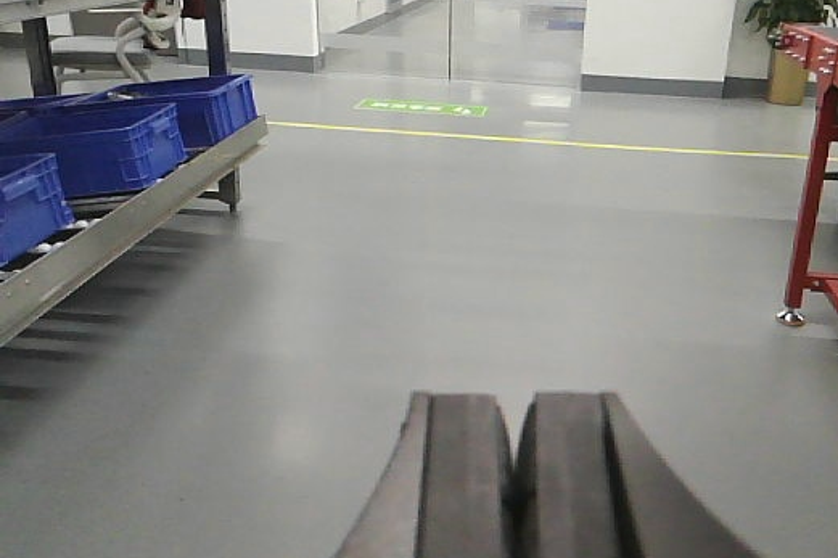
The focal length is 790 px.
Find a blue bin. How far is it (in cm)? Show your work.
Position in the image: (34, 211)
Opposite edges: (36, 155), (36, 245)
Size in the image = 245 - 155 = 90 px
True size ≈ 19.3 cm
Depth = focal length * true size / size in the image = 790 * 19.3 / 90 = 169.4 cm
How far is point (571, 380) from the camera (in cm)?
190.9
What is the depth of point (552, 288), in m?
2.40
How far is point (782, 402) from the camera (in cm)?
187.5
